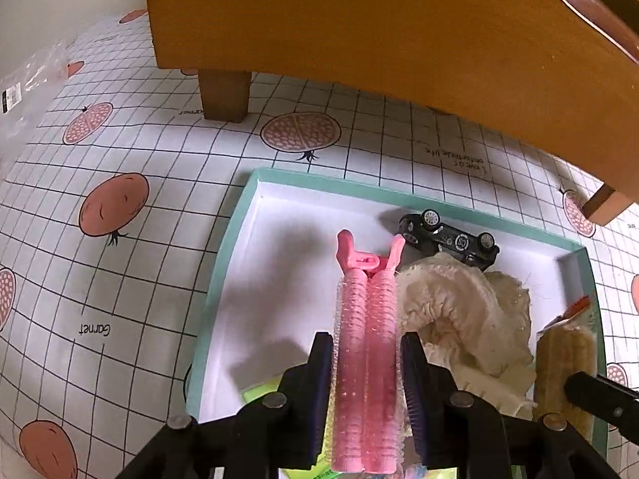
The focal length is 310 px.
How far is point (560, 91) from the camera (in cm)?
9.2
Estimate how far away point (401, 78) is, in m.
0.103
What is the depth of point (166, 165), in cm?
21.8
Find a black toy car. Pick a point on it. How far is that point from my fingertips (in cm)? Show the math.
Where the fingertips would meet: pixel (362, 341), depth ≈ 13.1 cm
Black toy car: pixel (425, 232), depth ≈ 20.4 cm
Forward = object depth - fingertip depth = 20.4 - 13.1 = 7.3 cm
Right of the fingertips ≈ 4.1 cm
Down from the fingertips ≈ -5.3 cm
Distance = √(forward² + right² + down²) = √(7.3² + 4.1² + (-5.3)²) = 9.9 cm
